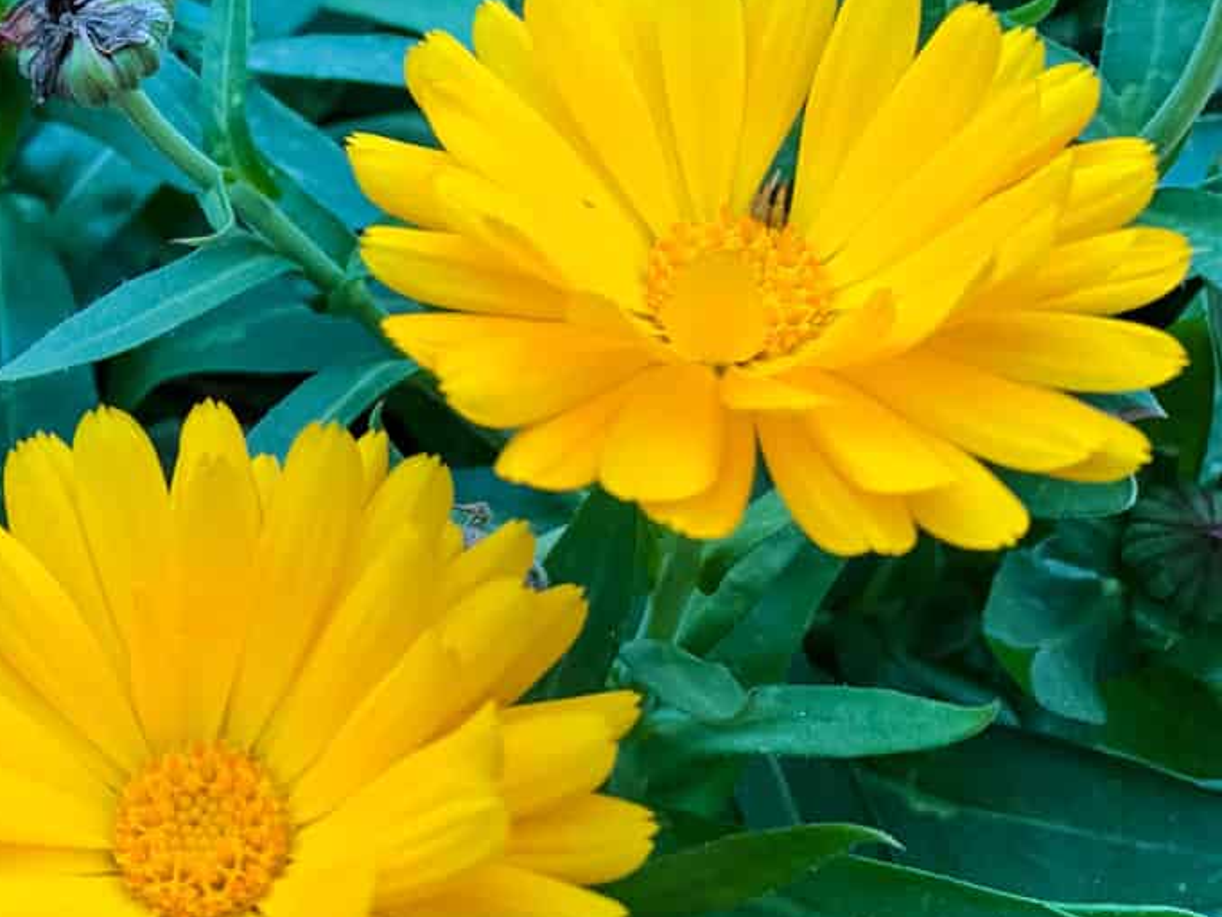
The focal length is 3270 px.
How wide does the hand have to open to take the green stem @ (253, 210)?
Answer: ~0.4cm
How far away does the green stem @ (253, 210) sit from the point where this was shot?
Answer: ~31.9cm
